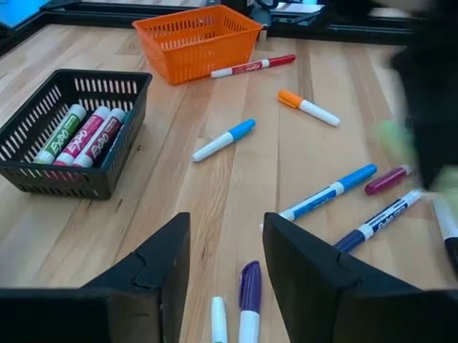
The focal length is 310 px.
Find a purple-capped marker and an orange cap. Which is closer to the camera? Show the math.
Purple-capped marker: at (250, 294), depth ≈ 20.8 cm
Orange cap: at (288, 98), depth ≈ 37.7 cm
Depths: 20.8 < 37.7
Closer: purple-capped marker
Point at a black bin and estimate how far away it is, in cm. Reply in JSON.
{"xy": [91, 89], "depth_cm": 35.1}
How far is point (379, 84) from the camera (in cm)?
41.6
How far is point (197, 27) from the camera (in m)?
0.49
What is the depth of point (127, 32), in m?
0.56
